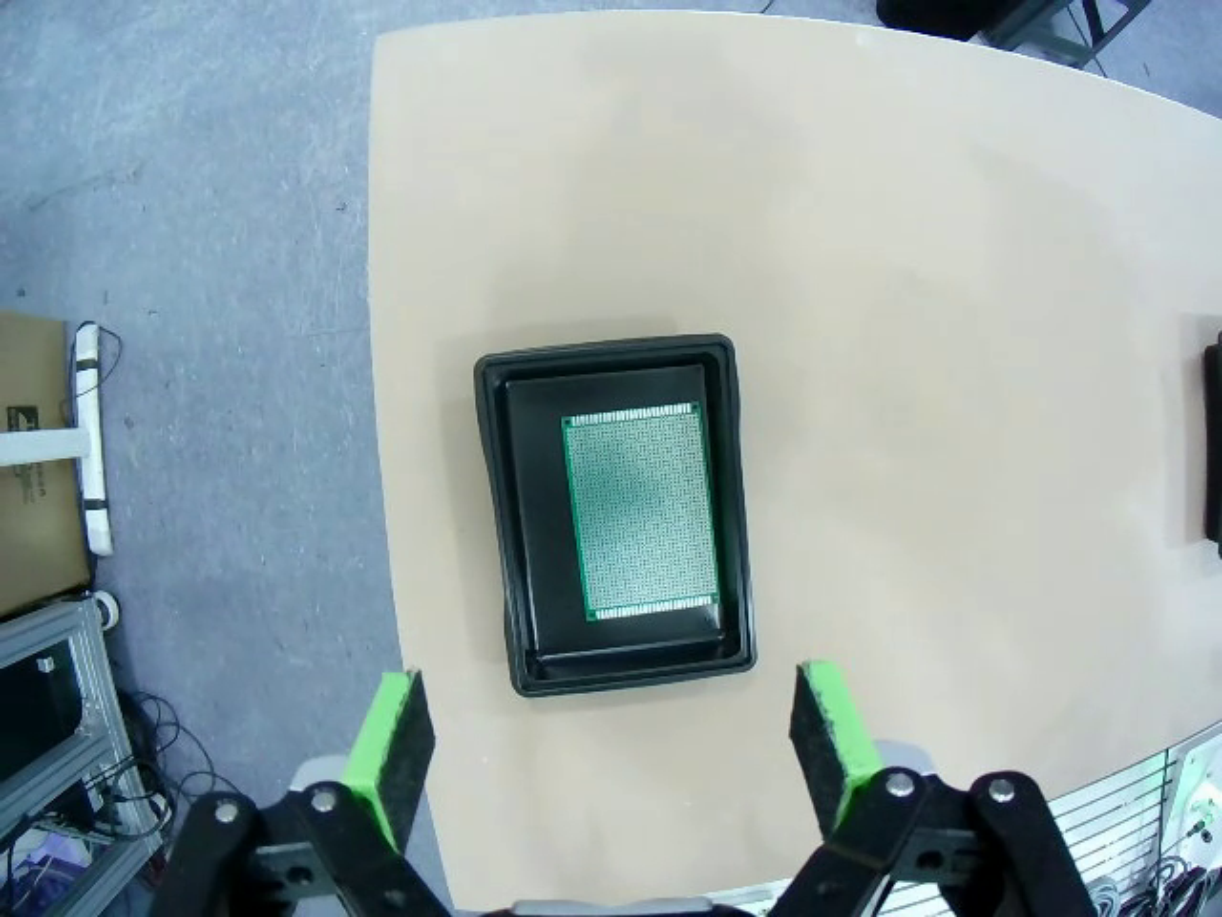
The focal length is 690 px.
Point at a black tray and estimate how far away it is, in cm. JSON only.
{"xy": [531, 392], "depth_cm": 38.3}
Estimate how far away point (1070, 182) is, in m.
0.41
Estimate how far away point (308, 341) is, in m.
1.22
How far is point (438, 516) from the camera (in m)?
0.39
